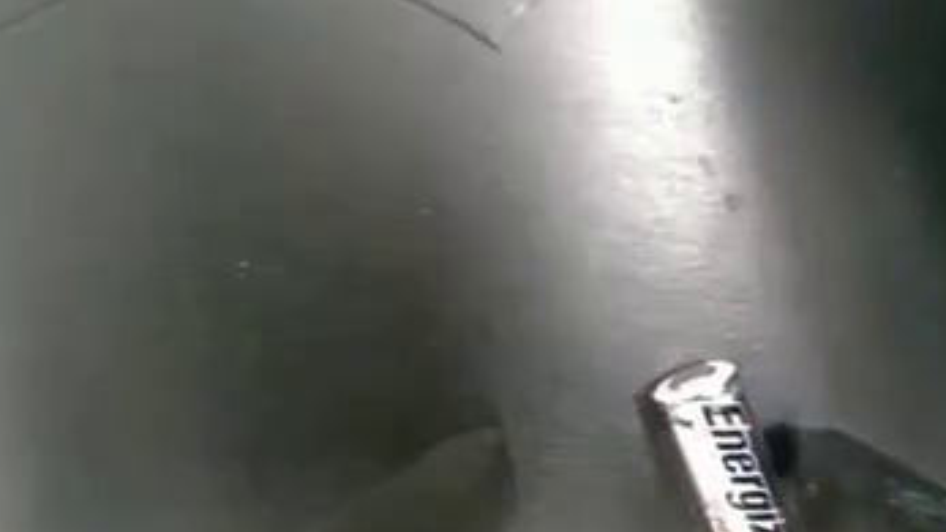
[request] How far apart are the fingertips and the slim battery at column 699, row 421 in metres? Roughly is fine.
[reply] 0.01 m
